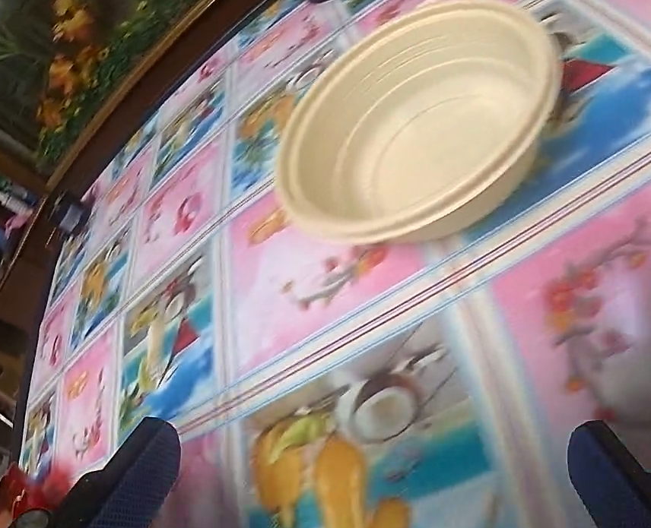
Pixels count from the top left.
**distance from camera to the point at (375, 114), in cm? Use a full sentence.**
The point at (375, 114) appears at a camera distance of 25.8 centimetres.

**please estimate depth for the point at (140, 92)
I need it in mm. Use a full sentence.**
The estimated depth of the point at (140, 92) from the camera is 1262 millimetres.

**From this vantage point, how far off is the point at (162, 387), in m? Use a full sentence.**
The distance between the lens and the point at (162, 387) is 0.300 metres.

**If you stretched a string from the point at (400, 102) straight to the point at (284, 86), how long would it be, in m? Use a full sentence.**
A string stretched from the point at (400, 102) to the point at (284, 86) would measure 0.177 metres.

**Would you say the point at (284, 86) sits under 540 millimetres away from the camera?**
Yes.

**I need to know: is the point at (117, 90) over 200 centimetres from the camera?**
No.

